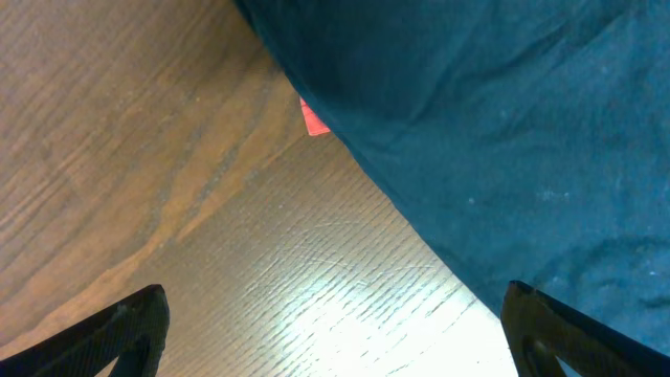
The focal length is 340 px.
tool tip to the navy garment @ (492, 100)	16.8 cm
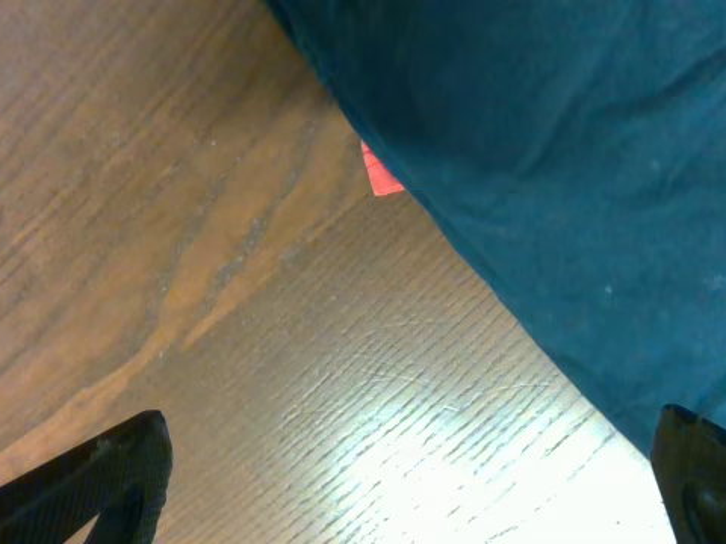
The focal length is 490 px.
tool tip to the navy garment @ (639, 144)	16.8 cm
